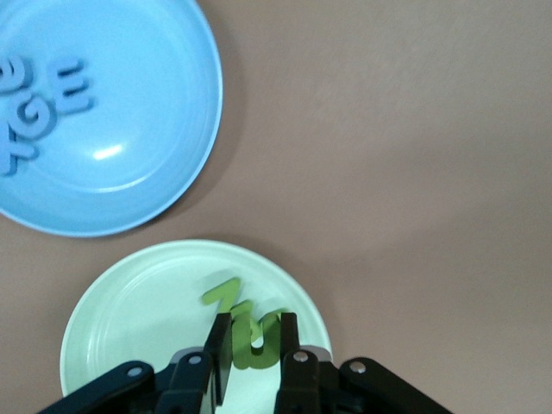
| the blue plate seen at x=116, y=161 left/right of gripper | Left. |
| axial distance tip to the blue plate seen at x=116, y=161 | 0.10 meters. |
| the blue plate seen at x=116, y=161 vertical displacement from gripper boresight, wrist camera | 0.08 meters up. |
